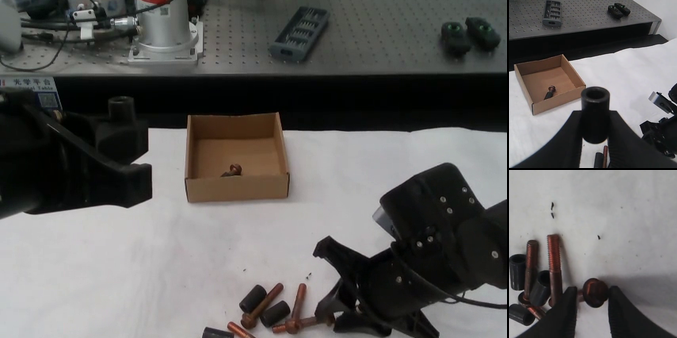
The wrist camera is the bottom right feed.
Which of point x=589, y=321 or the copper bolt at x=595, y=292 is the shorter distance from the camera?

copper bolt at x=595, y=292

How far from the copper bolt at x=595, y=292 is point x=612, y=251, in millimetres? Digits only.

31

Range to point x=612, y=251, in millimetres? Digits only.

114

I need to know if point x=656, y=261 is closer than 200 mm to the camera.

Yes.

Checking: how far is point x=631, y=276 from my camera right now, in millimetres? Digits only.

113

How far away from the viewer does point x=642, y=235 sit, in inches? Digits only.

3.9

